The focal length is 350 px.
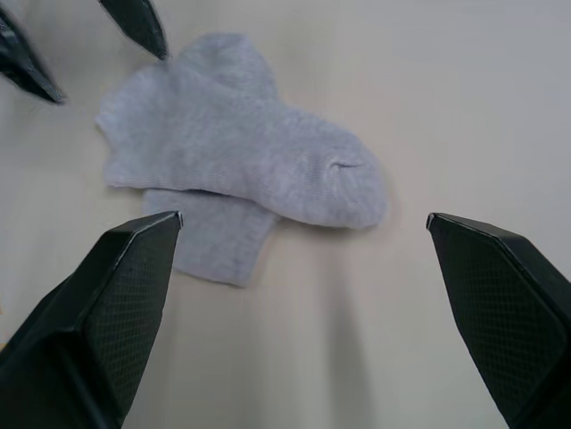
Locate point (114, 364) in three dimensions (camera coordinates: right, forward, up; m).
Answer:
(-0.031, 0.062, -0.027)

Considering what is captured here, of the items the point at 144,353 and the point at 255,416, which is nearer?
the point at 144,353

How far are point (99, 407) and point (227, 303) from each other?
105 millimetres

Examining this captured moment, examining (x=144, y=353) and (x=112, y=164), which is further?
(x=112, y=164)

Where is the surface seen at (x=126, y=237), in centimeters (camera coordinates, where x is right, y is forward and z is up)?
(-3.3, 7.2, -0.5)

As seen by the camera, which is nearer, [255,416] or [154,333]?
[154,333]

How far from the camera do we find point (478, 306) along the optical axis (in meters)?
0.076

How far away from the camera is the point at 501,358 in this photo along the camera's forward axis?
0.224 feet

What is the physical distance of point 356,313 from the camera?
15.9cm

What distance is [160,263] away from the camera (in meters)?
0.087

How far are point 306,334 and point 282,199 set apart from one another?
0.062 meters

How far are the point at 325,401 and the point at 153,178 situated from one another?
0.134 metres

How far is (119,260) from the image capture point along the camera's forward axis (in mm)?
65

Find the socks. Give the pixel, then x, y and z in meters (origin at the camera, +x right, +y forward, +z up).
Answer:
(235, 161), at (-0.025, 0.171, 0.025)

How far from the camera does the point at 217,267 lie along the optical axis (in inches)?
6.43

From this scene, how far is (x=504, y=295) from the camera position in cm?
6.7

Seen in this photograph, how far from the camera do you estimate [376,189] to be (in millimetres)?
161

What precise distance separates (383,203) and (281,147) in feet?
0.181
